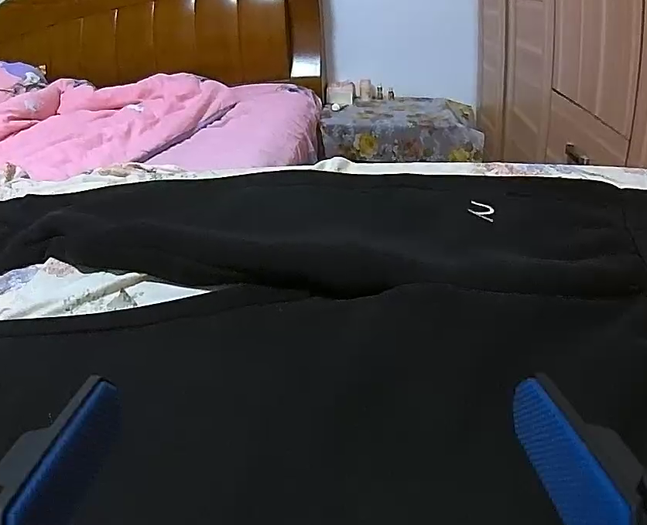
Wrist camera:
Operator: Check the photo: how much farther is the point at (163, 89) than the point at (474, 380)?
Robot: 113.0 cm.
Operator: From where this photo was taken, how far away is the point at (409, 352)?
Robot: 30.6 cm.
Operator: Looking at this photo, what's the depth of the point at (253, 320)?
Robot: 35.2 cm.
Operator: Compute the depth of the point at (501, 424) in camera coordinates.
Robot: 25.7 cm.
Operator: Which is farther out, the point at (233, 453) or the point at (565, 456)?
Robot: The point at (233, 453).
